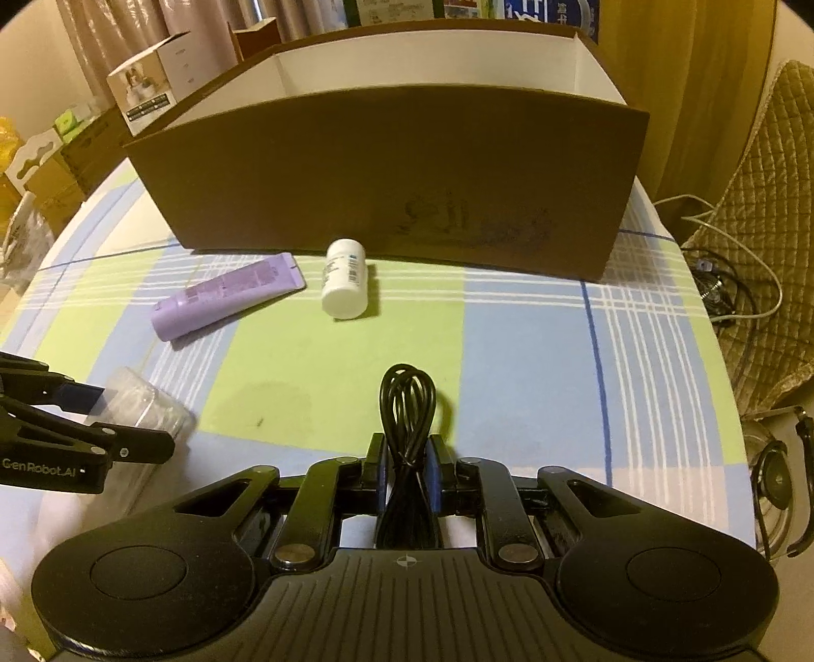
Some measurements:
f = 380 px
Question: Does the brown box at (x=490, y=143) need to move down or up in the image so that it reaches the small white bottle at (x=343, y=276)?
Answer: Down.

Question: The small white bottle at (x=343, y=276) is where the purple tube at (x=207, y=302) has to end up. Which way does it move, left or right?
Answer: Right.

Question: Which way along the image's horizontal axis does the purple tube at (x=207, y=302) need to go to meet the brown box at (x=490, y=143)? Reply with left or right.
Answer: Right.

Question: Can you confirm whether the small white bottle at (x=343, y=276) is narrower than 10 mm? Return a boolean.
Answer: False

